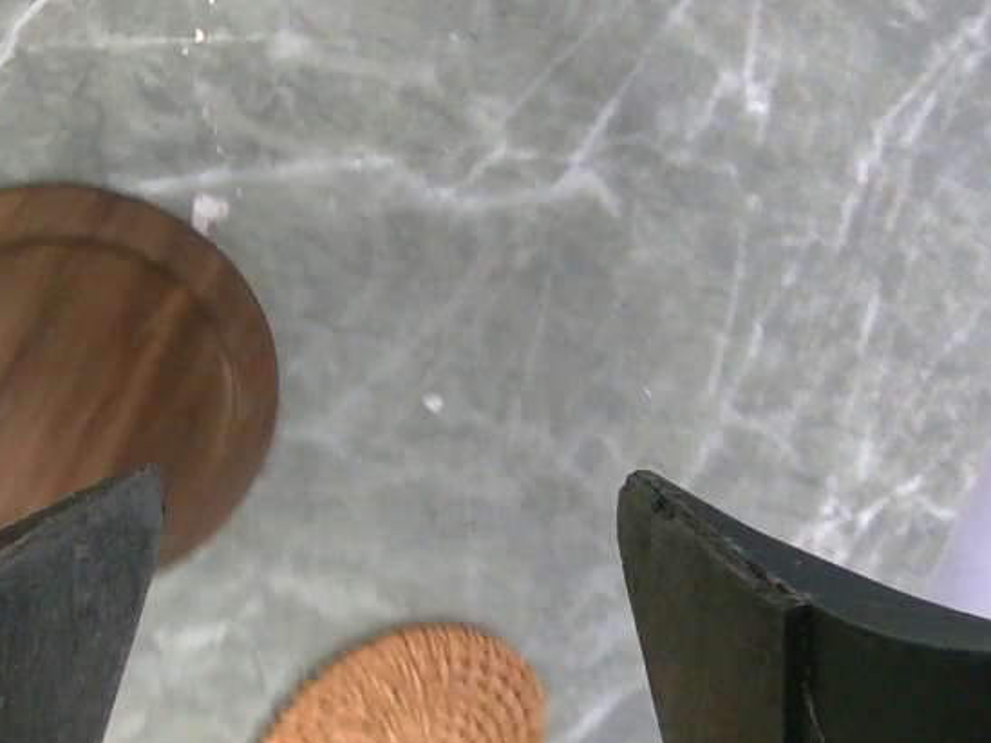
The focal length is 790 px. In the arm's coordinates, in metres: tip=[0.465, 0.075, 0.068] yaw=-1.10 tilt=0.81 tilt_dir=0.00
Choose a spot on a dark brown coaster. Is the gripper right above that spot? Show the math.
Dark brown coaster: pixel (51, 353)
Where the gripper would land: (305, 428)
Gap right in the picture ~ -0.057 m
Gap up in the picture ~ 0.023 m
Picture right, in the arm's axes = (cos(yaw), sin(yaw)) = (cos(-1.10), sin(-1.10)) = (0.454, -0.891)
Picture up, in the arm's axes = (-sin(yaw), cos(yaw)) = (0.891, 0.454)
Move = gap right * picture right + gap up * picture up = -0.057 * (0.454, -0.891) + 0.023 * (0.891, 0.454) = (-0.005, 0.061) m
Goal = tip + move = (0.465, 0.075) + (-0.005, 0.061) = (0.460, 0.136) m
Length of the move = sqrt((-0.005)**2 + 0.061**2) = 0.061 m
Lined up (within 0.02 m)? 0.061 >= 0.02, so no
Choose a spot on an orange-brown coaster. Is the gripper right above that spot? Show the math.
Orange-brown coaster: pixel (407, 734)
Where the gripper would land: (305, 428)
Gap right in the picture ~ 0.027 m
Gap up in the picture ~ -0.091 m
Picture right, in the arm's axes = (cos(yaw), sin(yaw)) = (cos(-1.10), sin(-1.10)) = (0.454, -0.891)
Picture up, in the arm's axes = (-sin(yaw), cos(yaw)) = (0.891, 0.454)
Move = gap right * picture right + gap up * picture up = 0.027 * (0.454, -0.891) + (-0.091) * (0.891, 0.454) = (-0.069, -0.065) m
Goal = tip + move = (0.465, 0.075) + (-0.069, -0.065) = (0.396, 0.010) m
Length of the move = sqrt((-0.069)**2 + (-0.065)**2) = 0.095 m
Lined up (within 0.02 m)? 0.095 >= 0.02, so no
